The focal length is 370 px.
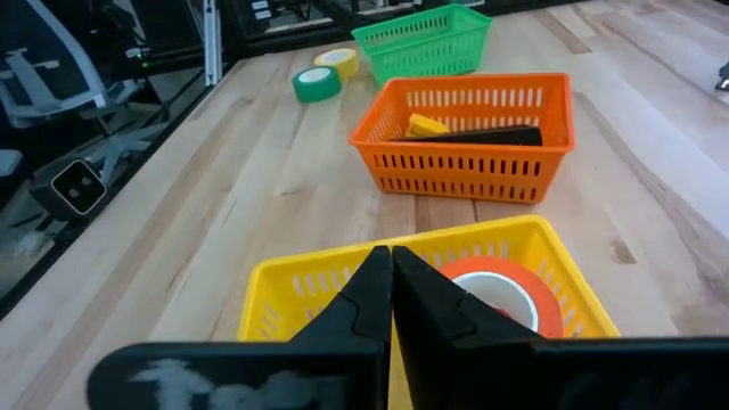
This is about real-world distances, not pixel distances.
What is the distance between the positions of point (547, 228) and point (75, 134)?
10.039 ft

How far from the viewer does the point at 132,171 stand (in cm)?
42.8

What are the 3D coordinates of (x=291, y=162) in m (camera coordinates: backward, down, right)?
(-0.376, -0.041, -0.073)

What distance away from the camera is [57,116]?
1816mm

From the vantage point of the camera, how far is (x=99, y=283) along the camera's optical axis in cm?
29.3

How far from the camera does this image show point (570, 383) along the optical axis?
36mm

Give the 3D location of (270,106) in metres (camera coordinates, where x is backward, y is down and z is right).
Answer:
(-0.495, -0.129, -0.123)

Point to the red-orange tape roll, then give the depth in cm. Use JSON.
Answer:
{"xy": [494, 289], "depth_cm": 16.5}

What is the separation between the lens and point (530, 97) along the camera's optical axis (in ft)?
1.047

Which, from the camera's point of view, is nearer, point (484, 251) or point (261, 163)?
point (484, 251)

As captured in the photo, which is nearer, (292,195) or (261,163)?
(292,195)

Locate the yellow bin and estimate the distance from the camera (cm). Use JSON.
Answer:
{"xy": [295, 284], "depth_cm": 19.9}

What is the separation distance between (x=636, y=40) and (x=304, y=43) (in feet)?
1.626

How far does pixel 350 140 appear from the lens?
0.906 feet

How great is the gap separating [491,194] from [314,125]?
231 millimetres

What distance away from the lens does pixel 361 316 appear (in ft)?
0.218

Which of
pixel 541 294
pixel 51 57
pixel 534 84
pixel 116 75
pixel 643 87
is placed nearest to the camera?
pixel 541 294

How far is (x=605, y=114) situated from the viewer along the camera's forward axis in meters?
0.337

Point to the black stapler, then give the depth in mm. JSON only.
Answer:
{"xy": [490, 136], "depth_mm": 289}

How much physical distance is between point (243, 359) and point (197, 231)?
1.030ft
